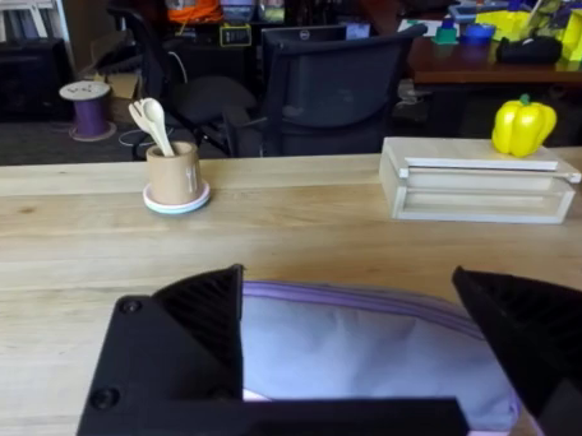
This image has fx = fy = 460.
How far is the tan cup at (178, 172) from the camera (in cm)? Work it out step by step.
Actual size: about 5.7 cm
Opposite edges: (148, 175), (199, 171)
Size in pixels = sqrt((199 - 148)^2 + (175 - 171)^2) = 51 px
Depth = focal length * actual size / size in pixels = 460 * 5.7 / 51 = 51.4 cm
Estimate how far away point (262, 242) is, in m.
0.459
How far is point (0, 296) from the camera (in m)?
0.410
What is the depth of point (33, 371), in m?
0.347
